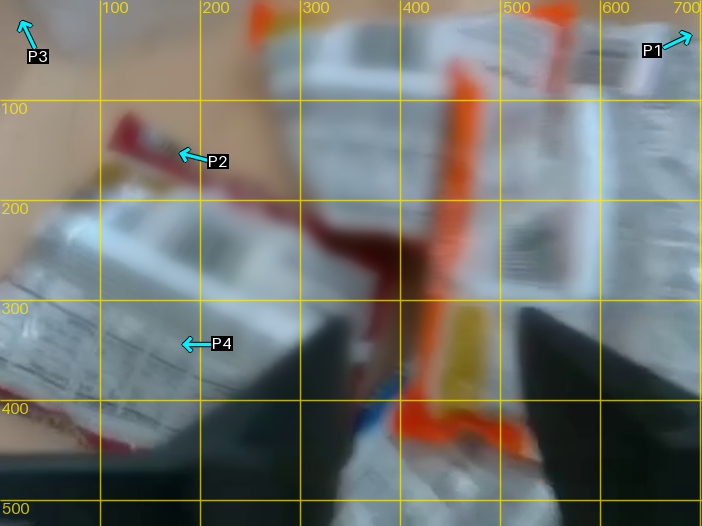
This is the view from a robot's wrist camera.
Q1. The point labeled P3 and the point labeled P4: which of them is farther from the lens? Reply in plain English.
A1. The point labeled P3, I'd say.

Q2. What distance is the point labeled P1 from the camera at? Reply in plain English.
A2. About 23.6 cm.

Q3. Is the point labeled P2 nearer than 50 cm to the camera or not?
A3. Yes.

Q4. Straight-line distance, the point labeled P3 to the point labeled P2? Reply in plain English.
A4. It comes to 11.4 cm.

